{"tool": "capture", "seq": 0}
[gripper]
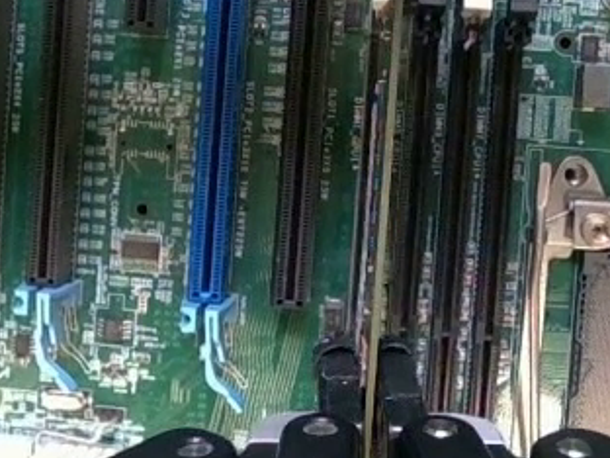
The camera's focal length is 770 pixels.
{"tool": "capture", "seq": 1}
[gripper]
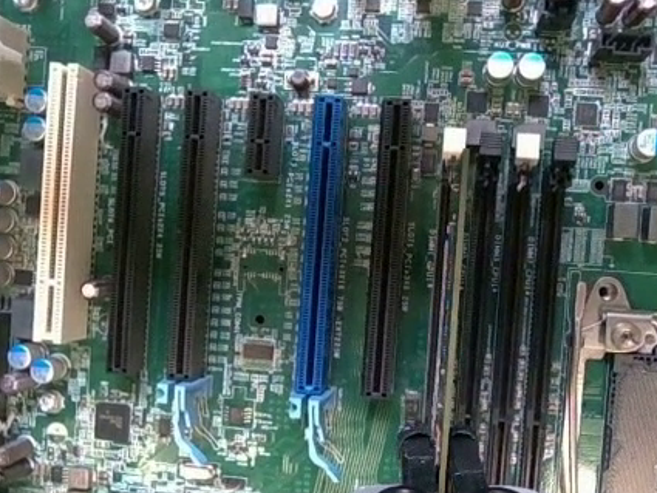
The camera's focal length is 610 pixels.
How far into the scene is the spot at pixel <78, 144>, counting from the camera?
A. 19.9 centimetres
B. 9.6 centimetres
A
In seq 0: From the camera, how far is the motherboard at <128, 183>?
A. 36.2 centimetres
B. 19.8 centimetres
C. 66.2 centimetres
B
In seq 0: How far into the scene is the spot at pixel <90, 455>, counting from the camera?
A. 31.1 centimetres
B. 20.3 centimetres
B
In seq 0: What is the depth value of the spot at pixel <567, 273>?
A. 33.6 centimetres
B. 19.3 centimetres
B
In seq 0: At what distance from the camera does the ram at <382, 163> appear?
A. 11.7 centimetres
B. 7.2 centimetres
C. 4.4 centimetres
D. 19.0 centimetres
D
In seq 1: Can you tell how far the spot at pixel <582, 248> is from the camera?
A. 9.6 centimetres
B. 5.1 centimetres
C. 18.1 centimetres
C
